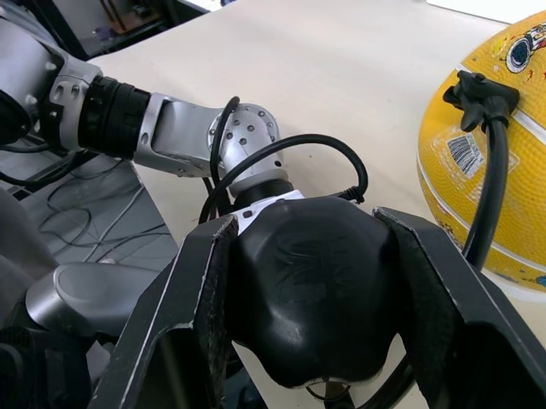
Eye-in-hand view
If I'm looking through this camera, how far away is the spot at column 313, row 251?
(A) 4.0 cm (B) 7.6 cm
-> (B) 7.6 cm
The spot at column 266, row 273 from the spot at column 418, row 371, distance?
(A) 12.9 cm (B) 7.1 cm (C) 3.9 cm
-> (C) 3.9 cm
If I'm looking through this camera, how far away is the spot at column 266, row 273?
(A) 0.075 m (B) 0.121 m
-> (A) 0.075 m
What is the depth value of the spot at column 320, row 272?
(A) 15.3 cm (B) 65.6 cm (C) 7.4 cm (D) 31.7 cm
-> (C) 7.4 cm
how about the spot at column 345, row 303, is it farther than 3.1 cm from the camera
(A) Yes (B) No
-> (A) Yes
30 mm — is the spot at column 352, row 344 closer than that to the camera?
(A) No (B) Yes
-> (A) No
